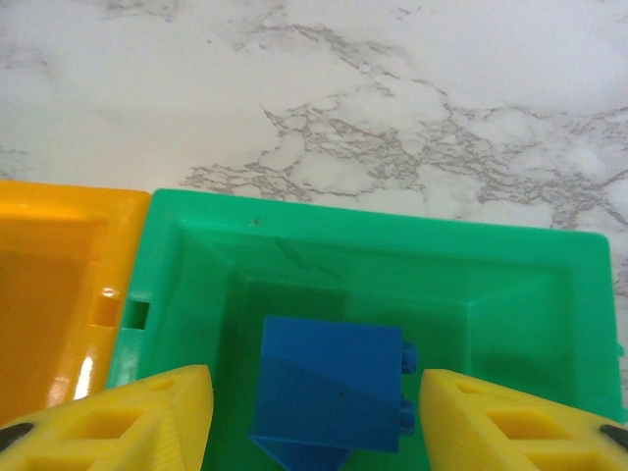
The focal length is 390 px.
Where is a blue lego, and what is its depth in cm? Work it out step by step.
Position in the image: (334, 388)
Opposite edges: (257, 391), (409, 404)
Size in the image = sqrt((409 - 257)**2 + (404 - 391)**2) = 153 px
True size ~ 4.1 cm
Distance from the camera = focal length * true size / size in the image = 390 * 4.1 / 153 = 10.5 cm
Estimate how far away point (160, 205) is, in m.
0.106
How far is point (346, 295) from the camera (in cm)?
17.1
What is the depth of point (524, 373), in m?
0.112
